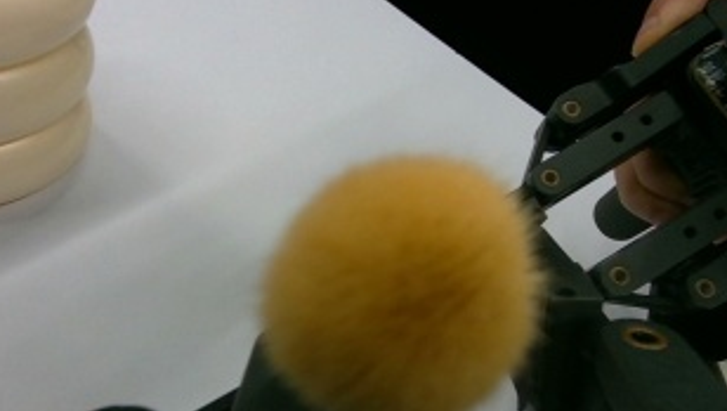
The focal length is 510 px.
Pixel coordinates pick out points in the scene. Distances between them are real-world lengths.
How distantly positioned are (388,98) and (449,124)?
0.171 feet

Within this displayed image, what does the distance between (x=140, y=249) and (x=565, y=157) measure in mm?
181

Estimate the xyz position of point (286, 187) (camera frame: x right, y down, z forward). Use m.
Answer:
(-0.042, -0.010, 0.288)

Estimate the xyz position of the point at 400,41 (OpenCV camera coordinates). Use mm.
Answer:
(33, -144, 454)

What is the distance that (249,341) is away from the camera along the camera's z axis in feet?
0.72

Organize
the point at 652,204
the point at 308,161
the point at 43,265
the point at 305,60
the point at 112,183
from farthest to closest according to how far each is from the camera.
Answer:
the point at 305,60
the point at 308,161
the point at 112,183
the point at 43,265
the point at 652,204

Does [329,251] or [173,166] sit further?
[173,166]

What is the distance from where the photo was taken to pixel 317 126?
0.33 m

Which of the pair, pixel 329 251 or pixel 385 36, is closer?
pixel 329 251

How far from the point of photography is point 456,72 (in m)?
0.46

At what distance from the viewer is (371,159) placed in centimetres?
33.2

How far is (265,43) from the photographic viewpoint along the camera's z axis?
374 mm

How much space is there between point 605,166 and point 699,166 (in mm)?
29

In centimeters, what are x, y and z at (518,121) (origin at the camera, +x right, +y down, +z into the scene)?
(13.7, -7.4, 44.8)

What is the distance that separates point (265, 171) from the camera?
0.29 meters

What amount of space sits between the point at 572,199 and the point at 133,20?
1.079 ft

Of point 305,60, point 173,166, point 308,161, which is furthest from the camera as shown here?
point 305,60

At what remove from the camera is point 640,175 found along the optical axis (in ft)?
0.55

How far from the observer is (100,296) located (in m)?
0.21

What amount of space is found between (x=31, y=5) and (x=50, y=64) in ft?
0.09

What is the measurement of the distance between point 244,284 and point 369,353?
18.9 cm

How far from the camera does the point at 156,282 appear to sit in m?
0.22
